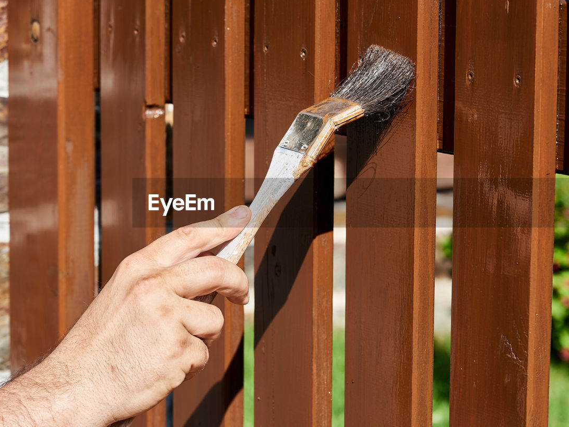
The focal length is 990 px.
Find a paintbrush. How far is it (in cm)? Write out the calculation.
Pixel: (319, 128)
Edges: (199, 299), (396, 53)
Size in the image = √((396 - 199)² + (299 - 53)²) = 315 px
Actual size ≈ 21.6 cm
Depth = focal length · actual size / size in the image = 990 · 21.6 / 315 = 67.9 cm
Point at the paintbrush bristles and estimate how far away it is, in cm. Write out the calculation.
Pixel: (378, 81)
Edges: (343, 99), (410, 61)
Size in the image = √((410 - 343)² + (99 - 61)²) = 77 px
Actual size ≈ 5.3 cm
Depth = focal length · actual size / size in the image = 990 · 5.3 / 77 = 68.1 cm
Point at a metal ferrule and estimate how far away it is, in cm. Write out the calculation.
Pixel: (319, 125)
Edges: (285, 148), (353, 102)
Size in the image = √((353 - 285)² + (148 - 102)²) = 82 px
Actual size ≈ 5.6 cm
Depth = focal length · actual size / size in the image = 990 · 5.6 / 82 = 67.6 cm
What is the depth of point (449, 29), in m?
0.68
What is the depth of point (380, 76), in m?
0.68
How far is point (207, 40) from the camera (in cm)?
84.8
